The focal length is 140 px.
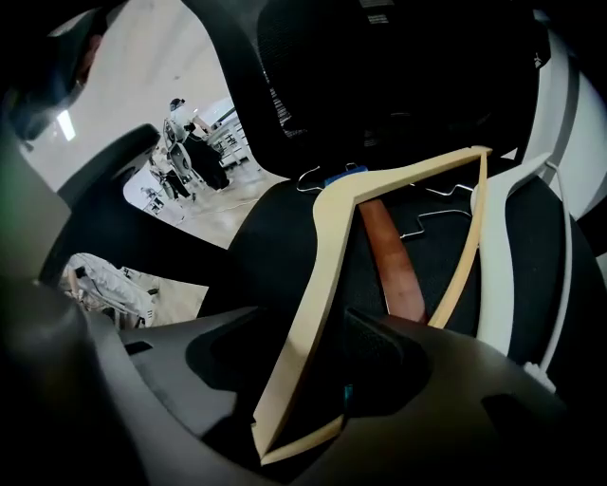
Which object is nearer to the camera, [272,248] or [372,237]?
[372,237]

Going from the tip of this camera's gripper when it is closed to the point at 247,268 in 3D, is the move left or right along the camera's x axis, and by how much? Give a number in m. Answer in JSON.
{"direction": "left", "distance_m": 0.061}

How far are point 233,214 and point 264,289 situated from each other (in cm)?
137.5

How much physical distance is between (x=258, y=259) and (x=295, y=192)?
0.124 metres

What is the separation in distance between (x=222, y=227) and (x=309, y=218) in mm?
1333

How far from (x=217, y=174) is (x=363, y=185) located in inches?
99.40

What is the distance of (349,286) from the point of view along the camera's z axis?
0.399 feet

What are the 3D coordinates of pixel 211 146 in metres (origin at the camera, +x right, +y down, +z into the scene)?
(-1.408, -1.380, 1.756)

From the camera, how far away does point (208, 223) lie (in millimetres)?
1463

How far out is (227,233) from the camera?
3.815 ft

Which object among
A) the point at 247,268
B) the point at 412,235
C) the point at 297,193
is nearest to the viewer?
the point at 412,235

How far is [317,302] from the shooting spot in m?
0.108

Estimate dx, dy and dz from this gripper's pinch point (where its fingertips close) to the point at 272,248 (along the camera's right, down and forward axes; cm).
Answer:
(-3.0, -4.0, 6.5)

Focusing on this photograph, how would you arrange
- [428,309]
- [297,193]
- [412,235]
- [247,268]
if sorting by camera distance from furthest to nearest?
[297,193] → [247,268] → [412,235] → [428,309]

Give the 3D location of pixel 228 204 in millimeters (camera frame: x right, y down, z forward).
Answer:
(-874, -380, 1536)

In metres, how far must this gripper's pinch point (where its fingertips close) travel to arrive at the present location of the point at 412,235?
0.134

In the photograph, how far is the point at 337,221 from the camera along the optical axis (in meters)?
0.126

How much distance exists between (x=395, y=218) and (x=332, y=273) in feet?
0.323

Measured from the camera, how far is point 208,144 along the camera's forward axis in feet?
5.603

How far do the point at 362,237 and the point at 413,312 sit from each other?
8.3 cm

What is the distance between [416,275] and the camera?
11.1 centimetres

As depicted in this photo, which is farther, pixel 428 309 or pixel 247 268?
pixel 247 268

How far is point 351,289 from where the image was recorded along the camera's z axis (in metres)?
0.120

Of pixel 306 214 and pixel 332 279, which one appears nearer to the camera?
pixel 332 279

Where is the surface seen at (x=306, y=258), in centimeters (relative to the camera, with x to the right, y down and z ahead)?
(0.3, 2.2, 14.8)

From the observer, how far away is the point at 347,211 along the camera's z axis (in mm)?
129
